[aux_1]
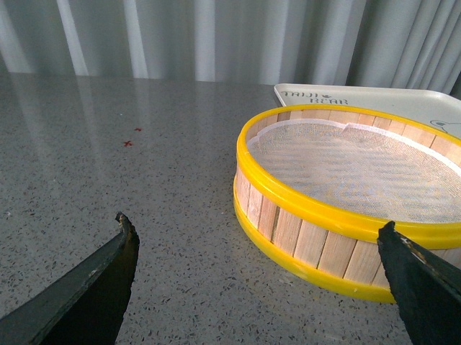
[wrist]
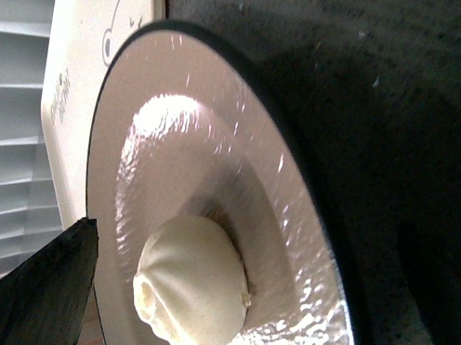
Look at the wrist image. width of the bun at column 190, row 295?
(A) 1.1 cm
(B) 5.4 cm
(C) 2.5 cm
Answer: B
